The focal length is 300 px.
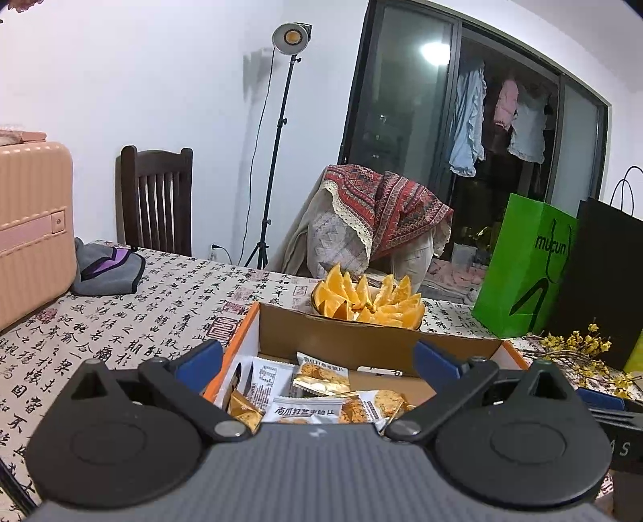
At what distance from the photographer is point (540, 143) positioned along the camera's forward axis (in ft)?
7.305

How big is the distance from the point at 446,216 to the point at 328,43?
128.9cm

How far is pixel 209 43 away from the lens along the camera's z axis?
34.22 inches

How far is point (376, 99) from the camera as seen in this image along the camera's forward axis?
169.7cm

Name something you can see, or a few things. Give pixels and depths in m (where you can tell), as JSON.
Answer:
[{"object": "pink suitcase", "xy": [32, 229]}, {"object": "cardboard box", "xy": [362, 341], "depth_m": 0.341}, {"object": "table", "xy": [121, 321], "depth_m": 0.340}, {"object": "grey pouch", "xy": [107, 267], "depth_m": 0.434}]

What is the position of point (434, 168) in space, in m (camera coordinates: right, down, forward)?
(0.764, -0.662, 1.818)

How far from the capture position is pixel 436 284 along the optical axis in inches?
108.25

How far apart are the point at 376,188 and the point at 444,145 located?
1.039 metres

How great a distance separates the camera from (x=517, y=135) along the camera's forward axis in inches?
88.00

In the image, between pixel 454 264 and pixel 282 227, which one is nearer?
pixel 282 227

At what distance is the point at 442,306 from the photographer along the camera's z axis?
589 millimetres

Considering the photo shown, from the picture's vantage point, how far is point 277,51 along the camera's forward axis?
1.344 m

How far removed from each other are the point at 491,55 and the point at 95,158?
2.752 metres

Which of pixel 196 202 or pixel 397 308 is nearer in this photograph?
pixel 397 308

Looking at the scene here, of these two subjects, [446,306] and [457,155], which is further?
[457,155]

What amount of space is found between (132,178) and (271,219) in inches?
41.81

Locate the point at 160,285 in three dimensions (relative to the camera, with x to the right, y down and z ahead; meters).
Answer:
(-0.269, 0.030, 0.459)

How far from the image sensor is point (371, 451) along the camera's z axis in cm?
5.2
